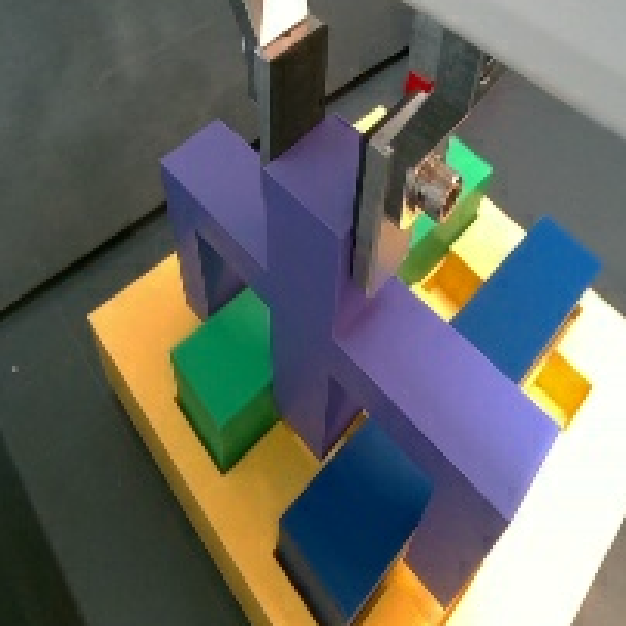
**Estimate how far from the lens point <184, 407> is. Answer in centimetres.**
23.3

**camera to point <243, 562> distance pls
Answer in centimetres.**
19.8

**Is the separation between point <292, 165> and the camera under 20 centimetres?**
yes

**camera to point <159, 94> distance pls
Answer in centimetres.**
35.0

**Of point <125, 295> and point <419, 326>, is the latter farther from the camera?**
no

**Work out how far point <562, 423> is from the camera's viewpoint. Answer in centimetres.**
27.3

